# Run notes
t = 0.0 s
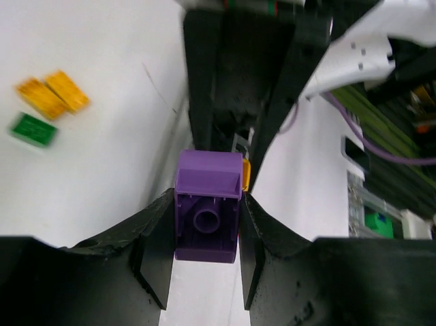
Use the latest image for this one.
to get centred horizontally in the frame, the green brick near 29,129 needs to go right.
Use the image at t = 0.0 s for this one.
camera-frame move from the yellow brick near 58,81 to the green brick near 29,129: 0.019 metres left, 0.077 metres down and 0.034 metres back
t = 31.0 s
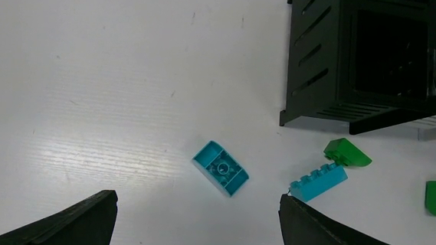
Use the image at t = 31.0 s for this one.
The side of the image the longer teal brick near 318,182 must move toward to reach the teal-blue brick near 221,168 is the left.
